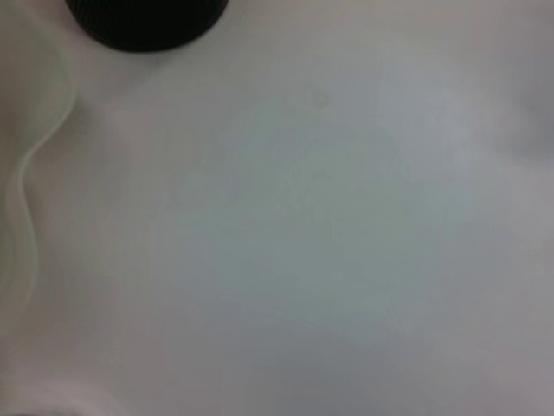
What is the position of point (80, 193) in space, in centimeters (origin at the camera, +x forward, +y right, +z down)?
(22.3, -8.0, -0.7)

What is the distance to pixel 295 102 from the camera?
23.5 cm

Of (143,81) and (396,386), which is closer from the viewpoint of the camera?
(396,386)

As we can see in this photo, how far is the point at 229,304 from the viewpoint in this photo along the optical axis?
0.209 m

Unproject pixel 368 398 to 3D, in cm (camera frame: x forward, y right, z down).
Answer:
(19.9, 3.6, 7.0)

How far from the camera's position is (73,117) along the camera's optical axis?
0.765 ft

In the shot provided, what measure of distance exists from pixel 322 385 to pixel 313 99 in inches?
4.77

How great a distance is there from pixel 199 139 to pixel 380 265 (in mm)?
94

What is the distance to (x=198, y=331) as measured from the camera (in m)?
0.206

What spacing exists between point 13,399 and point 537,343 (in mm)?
200

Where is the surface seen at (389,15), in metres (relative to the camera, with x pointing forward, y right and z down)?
(0.248, 0.055, -0.091)

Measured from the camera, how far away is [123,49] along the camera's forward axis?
24.1 cm

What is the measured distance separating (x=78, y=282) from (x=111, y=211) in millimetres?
31

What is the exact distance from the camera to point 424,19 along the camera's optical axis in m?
0.247

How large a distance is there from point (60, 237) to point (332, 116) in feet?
0.414

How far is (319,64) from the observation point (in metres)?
0.241

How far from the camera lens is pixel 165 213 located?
220mm

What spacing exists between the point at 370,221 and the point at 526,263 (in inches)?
2.50

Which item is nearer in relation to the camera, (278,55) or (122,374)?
(122,374)

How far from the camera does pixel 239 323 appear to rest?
207 mm
